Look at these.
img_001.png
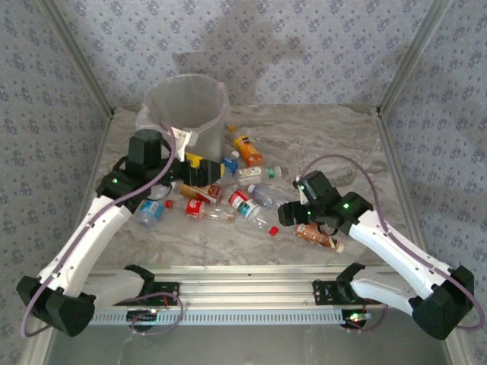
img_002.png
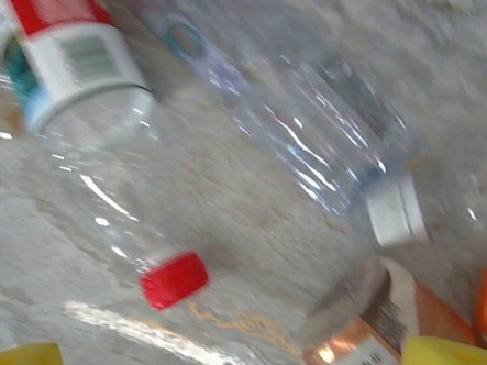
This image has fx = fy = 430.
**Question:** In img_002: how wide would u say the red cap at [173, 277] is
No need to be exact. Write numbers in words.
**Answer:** two centimetres

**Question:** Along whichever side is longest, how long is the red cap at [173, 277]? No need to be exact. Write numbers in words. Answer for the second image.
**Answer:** three centimetres

